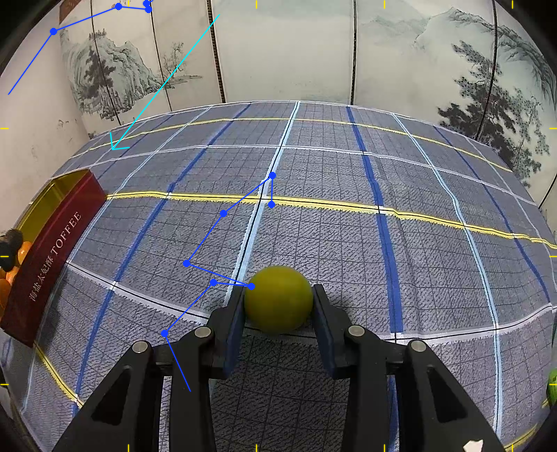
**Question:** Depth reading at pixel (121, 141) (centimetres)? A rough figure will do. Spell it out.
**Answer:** thirty-seven centimetres

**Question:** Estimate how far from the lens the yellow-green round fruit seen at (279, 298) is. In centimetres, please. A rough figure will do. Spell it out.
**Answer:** ten centimetres

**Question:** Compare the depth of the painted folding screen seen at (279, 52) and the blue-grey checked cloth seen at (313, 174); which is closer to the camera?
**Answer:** the blue-grey checked cloth

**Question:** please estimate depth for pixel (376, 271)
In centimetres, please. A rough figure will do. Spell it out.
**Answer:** thirteen centimetres

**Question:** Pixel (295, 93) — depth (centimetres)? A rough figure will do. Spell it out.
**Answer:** sixty-five centimetres

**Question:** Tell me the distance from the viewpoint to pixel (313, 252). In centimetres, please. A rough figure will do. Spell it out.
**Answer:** fifteen centimetres

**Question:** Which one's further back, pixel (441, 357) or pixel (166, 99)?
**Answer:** pixel (166, 99)

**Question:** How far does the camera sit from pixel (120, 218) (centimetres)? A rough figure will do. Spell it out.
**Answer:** nineteen centimetres

